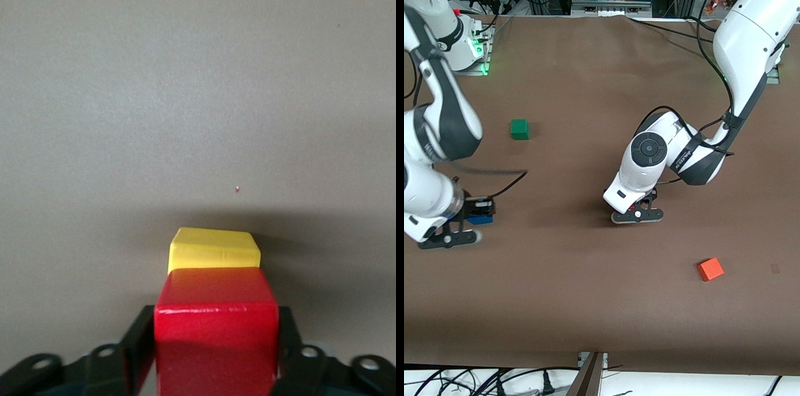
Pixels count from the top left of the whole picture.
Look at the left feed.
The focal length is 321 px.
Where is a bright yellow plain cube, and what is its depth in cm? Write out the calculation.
Position in the image: (214, 250)
Endpoints: (169, 251), (256, 244)
Apparent size = √((256 − 169)² + (251 − 244)²) = 87 px
Physical size ≈ 4.7 cm
Distance = focal length × physical size / apparent size = 321 × 4.7 / 87 = 17.3 cm
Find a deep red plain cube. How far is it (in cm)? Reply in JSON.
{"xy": [216, 331], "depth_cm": 12.0}
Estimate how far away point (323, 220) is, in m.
0.215
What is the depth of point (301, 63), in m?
0.200
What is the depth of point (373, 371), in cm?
10.1
